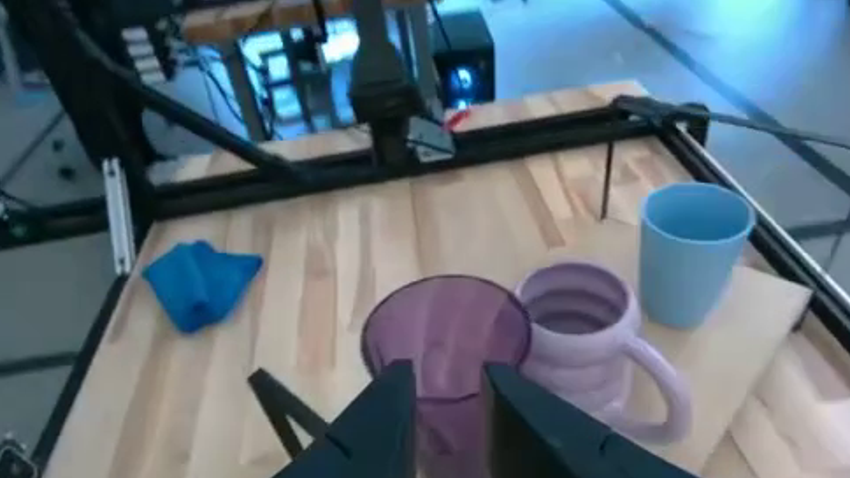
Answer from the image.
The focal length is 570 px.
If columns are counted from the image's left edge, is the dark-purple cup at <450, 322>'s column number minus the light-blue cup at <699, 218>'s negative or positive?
negative
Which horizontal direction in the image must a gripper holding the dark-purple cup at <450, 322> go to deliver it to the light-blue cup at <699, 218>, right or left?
right
